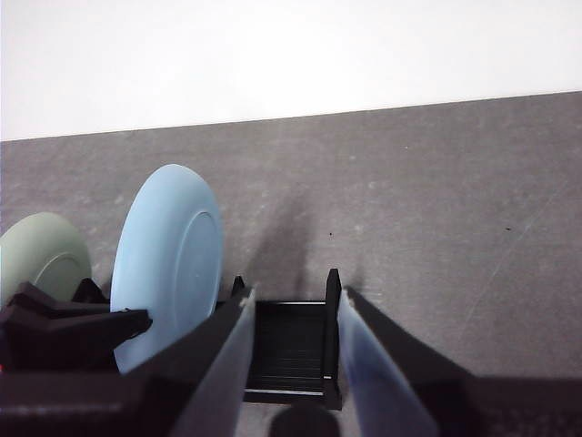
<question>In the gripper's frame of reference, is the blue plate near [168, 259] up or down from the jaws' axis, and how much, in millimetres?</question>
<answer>down: 76 mm</answer>
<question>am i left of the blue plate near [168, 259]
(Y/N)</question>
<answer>N</answer>
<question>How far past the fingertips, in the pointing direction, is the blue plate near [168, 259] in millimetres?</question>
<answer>187 mm</answer>
